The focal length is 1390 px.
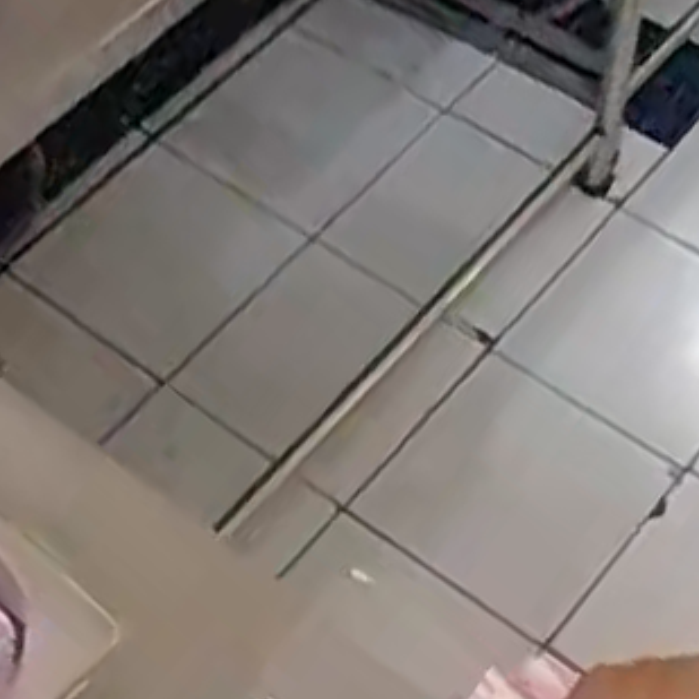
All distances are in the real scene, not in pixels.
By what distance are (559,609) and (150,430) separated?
0.561m

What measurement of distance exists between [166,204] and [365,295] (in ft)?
0.981

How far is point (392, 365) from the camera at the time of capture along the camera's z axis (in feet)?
5.908

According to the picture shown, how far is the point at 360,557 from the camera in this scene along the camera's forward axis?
5.504 feet

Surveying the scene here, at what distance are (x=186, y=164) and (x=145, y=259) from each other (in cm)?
14.3

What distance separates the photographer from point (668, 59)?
6.600 ft

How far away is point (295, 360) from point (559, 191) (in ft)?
1.417

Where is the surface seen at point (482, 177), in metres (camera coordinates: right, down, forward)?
(0.185, -0.236, 1.947)

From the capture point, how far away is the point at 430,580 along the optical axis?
1669mm

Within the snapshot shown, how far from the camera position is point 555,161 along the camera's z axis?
1944 millimetres

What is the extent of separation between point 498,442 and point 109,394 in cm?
53.6

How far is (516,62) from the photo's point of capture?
198.5 cm

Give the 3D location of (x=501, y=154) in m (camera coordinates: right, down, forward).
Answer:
(0.210, -0.268, 1.957)

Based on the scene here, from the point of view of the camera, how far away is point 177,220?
6.330ft

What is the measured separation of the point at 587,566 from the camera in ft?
5.433

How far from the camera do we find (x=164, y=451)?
5.795 feet

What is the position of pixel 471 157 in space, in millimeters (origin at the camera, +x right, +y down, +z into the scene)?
(170, -265, 1958)

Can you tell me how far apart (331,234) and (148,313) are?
0.891 feet
